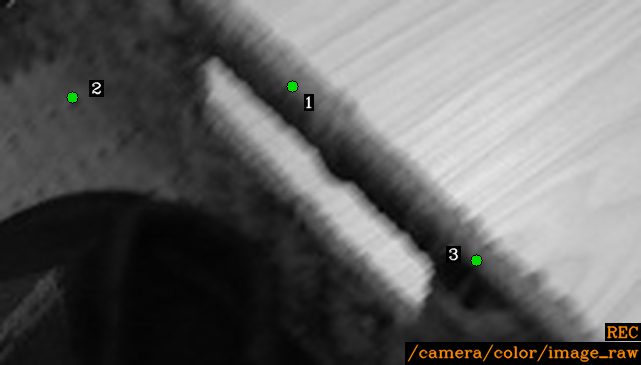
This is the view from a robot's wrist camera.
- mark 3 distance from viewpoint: 0.13m
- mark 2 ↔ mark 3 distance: 0.20m
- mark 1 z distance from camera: 0.16m
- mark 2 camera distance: 0.29m
